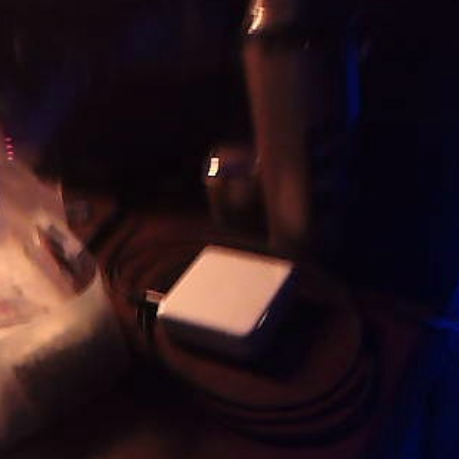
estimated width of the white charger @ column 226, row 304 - 8.5 centimeters.
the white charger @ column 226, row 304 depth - 47.1 centimeters.
